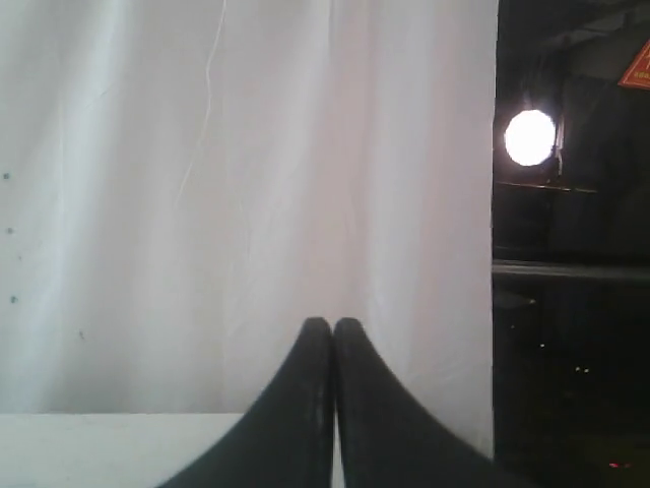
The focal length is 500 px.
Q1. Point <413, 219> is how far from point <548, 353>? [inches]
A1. Around 62 inches, point to point.

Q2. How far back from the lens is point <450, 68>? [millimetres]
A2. Depth: 798 millimetres.

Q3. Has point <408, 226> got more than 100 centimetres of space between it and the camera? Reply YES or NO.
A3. NO.

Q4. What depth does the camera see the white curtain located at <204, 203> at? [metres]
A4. I'd say 0.76 metres.

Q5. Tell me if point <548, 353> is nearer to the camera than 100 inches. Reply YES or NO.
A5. YES.

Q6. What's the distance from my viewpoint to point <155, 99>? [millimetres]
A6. It's roughly 754 millimetres from the lens.

